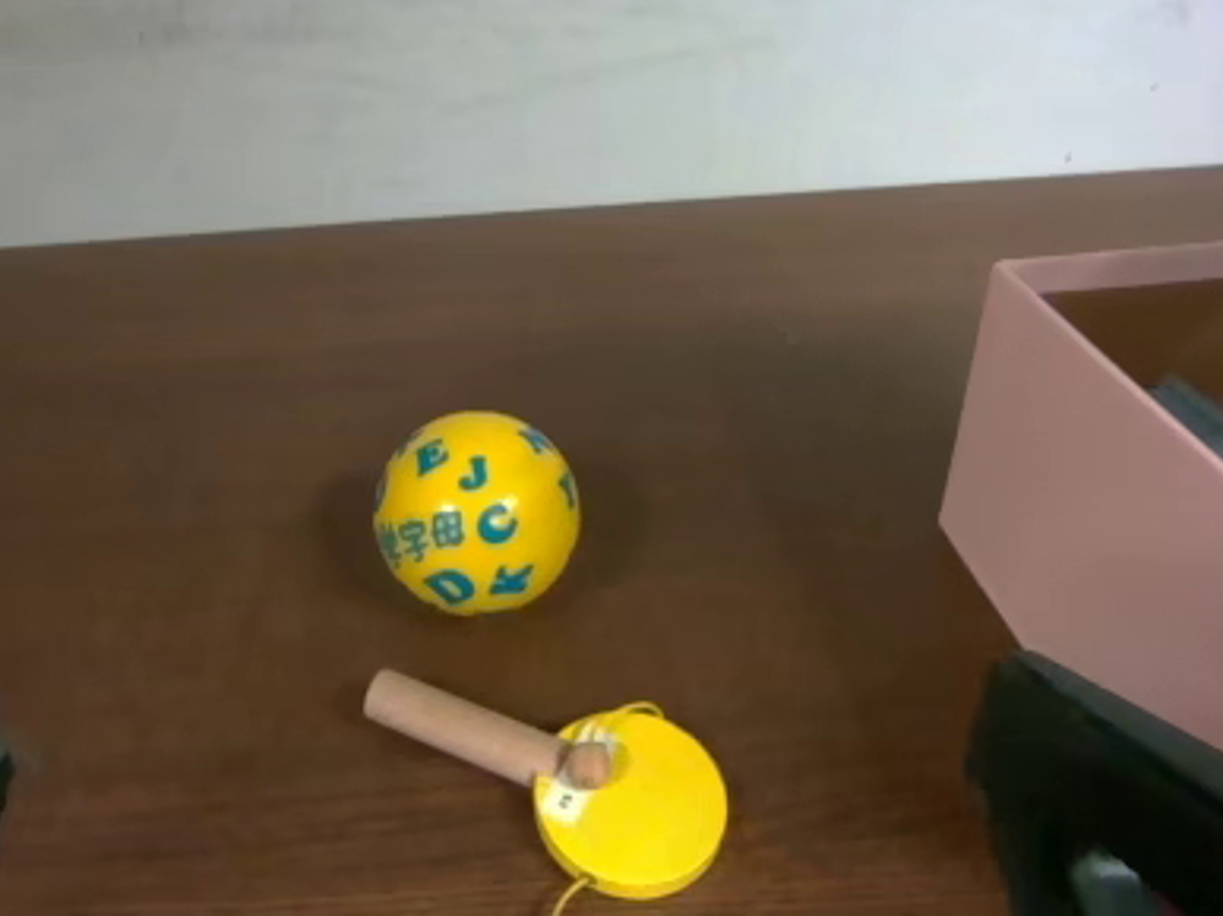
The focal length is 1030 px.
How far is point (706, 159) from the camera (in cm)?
61.2
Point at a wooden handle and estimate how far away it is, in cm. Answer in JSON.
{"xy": [516, 753], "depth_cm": 27.5}
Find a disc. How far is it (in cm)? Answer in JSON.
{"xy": [630, 832], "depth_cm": 25.6}
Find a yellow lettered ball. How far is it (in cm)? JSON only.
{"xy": [475, 500], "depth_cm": 32.0}
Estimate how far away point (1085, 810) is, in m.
0.08
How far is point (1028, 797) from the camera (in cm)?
8.6
